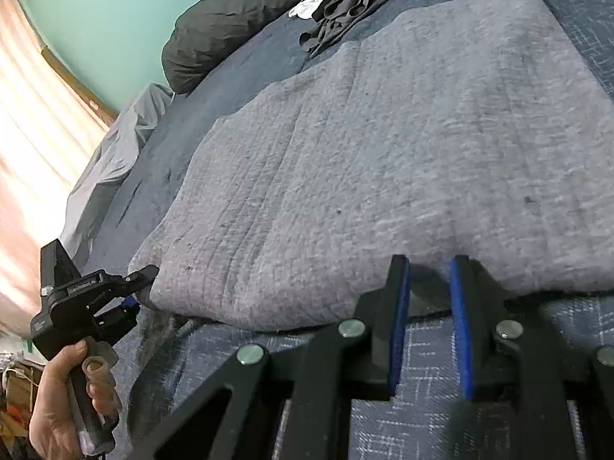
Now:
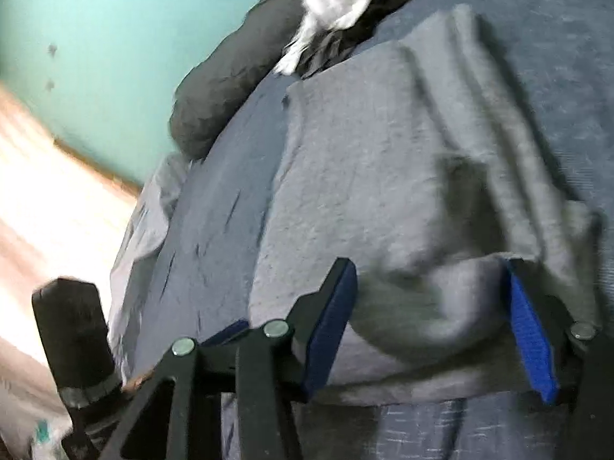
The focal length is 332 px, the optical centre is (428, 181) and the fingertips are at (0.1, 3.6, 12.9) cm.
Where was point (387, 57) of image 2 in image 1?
[445, 9]
